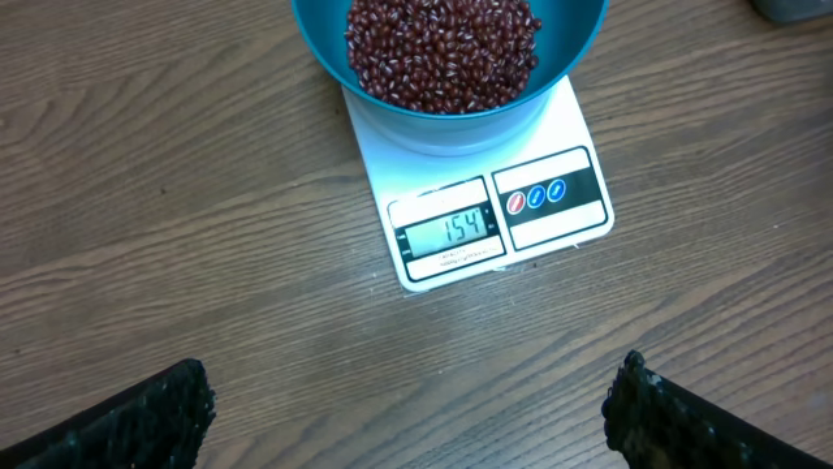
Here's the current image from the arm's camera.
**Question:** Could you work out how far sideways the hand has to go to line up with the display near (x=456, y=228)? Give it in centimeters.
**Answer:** That's 2.6cm to the right.

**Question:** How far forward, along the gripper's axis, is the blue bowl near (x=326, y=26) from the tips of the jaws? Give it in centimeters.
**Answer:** 20.6cm from the fingertips.

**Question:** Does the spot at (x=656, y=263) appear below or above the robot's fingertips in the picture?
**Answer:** In the picture, the spot at (x=656, y=263) is above the robot's fingertips.

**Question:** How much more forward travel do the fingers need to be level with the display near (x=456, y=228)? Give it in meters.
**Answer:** 0.186m from the fingertips.

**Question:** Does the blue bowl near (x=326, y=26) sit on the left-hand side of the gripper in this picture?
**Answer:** Yep

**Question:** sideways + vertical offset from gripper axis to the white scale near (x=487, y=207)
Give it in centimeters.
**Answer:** Move 4.7cm to the right and 3.6cm down.

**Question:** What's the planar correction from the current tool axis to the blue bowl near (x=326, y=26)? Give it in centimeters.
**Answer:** The gripper should go 5.4cm to the left and 7.4cm up.

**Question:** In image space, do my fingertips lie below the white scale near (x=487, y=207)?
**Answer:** Yep.

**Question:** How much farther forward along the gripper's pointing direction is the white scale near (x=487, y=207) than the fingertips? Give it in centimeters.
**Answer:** About 19.2cm along the axis.

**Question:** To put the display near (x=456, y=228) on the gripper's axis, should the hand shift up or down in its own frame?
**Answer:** To aim directly at the display near (x=456, y=228), the end effector must shift, in its own frame, down.

